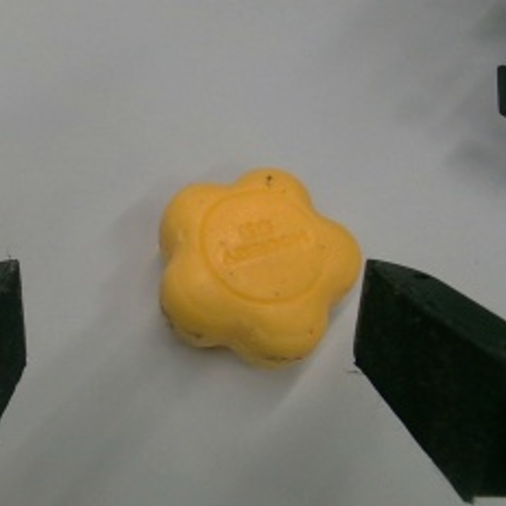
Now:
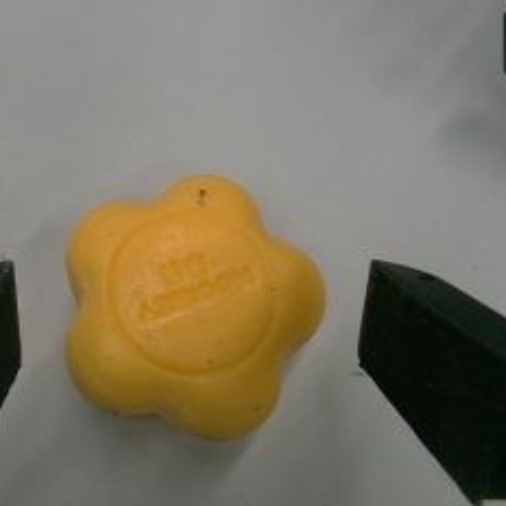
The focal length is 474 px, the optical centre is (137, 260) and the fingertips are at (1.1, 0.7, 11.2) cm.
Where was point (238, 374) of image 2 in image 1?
[298, 304]
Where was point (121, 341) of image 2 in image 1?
[210, 276]
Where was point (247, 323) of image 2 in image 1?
[304, 270]
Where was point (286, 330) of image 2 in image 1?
[333, 278]
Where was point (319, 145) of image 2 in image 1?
[351, 160]
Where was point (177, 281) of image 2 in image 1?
[251, 237]
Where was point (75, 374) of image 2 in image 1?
[169, 302]
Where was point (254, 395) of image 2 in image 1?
[308, 321]
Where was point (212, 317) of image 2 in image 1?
[278, 264]
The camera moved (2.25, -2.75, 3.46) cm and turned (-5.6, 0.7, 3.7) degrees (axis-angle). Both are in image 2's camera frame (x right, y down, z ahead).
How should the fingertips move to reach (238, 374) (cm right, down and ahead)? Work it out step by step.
In image 1: (298, 304)
Lens distortion: small
Corrected for the turn = (298, 304) rotated by (5.6, -0.7, -3.7) degrees = (292, 247)
Shift in y = 247 − 374 = -127 px
Pixels from centre = 247 − 260 = -13 px
Depth = (focal length × move down − pixels from centre × move ahead) / shift = (474 × (-2.75) − (-13) × 3.46) / (-127) = (-1303.5 − (-44.98)) / (-127) = -1258.52 / (-127) = 9.9 cm
Right of the camera = (x − centre x) × depth / focal length = (238 − 137) × 9.9 / 474 = 2.1 cm
Down from the camera = (y − centre y) × depth / focal length = (374 − 260) × 9.9 / 474 = 2.4 cm
From the fingertips = (right, down, depth) − fingertips = (2.1, 2.4, 9.9) − (1.1, 0.7, 11.2) = (1.0, 1.7, -1.3) cm
Would the fingertips close on that exact spot? maybe
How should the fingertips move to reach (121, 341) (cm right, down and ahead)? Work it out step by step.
In image 1: (210, 276)
Lens distortion: small
Corrected for the turn = (210, 276) rotated by (5.6, -0.7, -3.7) degrees = (204, 225)
Shift in y = 225 − 341 = -116 px
Pixels from centre = 225 − 260 = -35 px
Depth = (focal length × move down − pixels from centre × move ahead) / shift = (474 × (-2.75) − (-35) × 3.46) / (-116) = (-1303.5 − (-121.1)) / (-116) = -1182.4 / (-116) = 10.2 cm
Right of the camera = (x − centre x) × depth / focal length = (121 − 137) × 10.2 / 474 = -0.3 cm
Down from the camera = (y − centre y) × depth / focal length = (341 − 260) × 10.2 / 474 = 1.7 cm
From the fingertips = (right, down, depth) − fingertips = (-0.3, 1.7, 10.2) − (1.1, 0.7, 11.2) = (-1.4, 1.0, -1.0) cm
Would the fingertips close on that exact spot? yes
